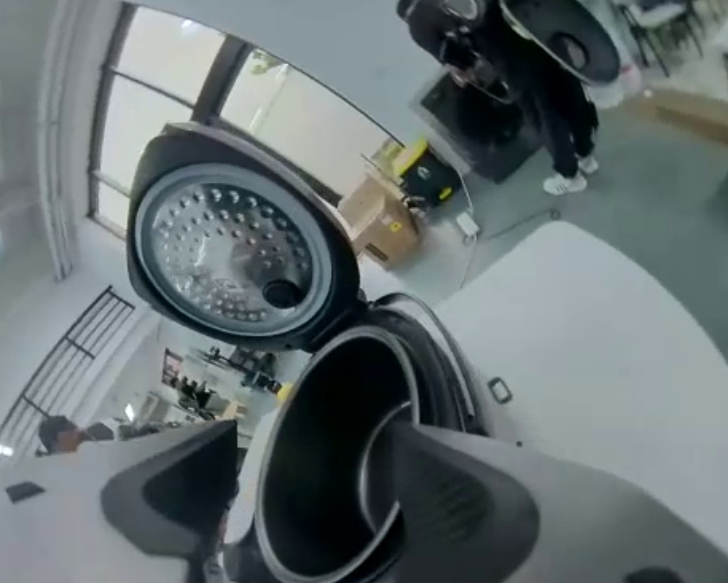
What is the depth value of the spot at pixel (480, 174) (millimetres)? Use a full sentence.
Along the camera's viewing axis, the spot at pixel (480, 174) is 1941 mm out.
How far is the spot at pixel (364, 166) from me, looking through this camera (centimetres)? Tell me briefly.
The depth of the spot at pixel (364, 166) is 258.1 cm.
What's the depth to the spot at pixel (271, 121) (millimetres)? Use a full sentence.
From where the picture was taken, the spot at pixel (271, 121) is about 2224 mm away.
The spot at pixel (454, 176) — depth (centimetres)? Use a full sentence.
In this image, the depth of the spot at pixel (454, 176) is roughly 208.5 cm.
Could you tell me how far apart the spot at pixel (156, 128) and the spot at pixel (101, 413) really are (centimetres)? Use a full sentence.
A straight line from the spot at pixel (156, 128) to the spot at pixel (101, 413) would be 450.1 cm long.
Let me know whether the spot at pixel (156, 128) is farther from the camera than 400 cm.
no
